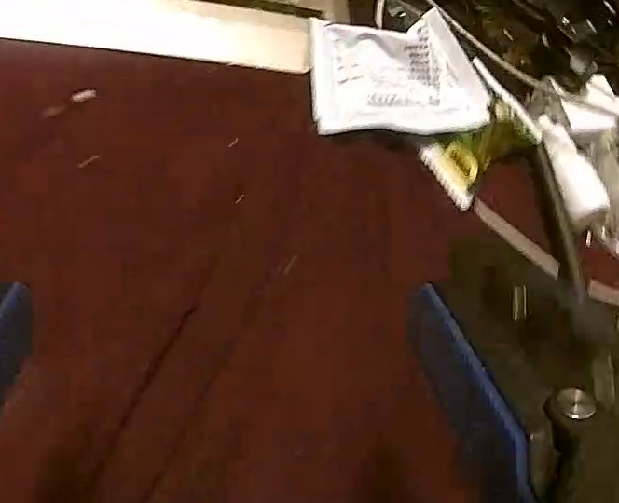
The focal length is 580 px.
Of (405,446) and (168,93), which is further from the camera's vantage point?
(168,93)

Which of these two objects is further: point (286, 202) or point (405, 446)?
point (286, 202)

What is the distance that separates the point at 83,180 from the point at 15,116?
0.04m

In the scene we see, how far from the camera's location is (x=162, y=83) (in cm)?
22.8

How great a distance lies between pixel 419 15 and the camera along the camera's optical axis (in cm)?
29.6

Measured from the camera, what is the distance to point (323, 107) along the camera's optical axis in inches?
9.80

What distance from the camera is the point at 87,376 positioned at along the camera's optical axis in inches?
6.70

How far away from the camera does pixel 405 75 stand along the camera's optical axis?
0.839 feet

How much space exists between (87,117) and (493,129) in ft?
0.61

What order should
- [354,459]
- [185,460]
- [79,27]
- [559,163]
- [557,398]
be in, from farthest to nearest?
[559,163] > [79,27] > [354,459] > [185,460] > [557,398]

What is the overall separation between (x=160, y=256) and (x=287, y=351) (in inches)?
2.19

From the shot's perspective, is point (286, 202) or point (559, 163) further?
point (559, 163)

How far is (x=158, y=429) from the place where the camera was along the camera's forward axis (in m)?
0.17

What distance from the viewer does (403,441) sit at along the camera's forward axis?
20.1cm

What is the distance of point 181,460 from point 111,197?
3.80 inches

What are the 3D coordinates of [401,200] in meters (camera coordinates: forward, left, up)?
(0.248, -0.040, 0.021)

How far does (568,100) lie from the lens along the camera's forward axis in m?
0.30

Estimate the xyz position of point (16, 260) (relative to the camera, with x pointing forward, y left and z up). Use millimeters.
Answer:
(176, 98, -6)

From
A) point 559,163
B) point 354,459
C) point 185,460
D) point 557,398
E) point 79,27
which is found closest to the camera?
point 557,398

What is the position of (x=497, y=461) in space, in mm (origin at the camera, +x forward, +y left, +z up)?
(81, -29, -33)

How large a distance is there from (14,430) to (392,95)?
0.670ft

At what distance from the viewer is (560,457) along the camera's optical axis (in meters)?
0.08

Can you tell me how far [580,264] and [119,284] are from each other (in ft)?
0.68
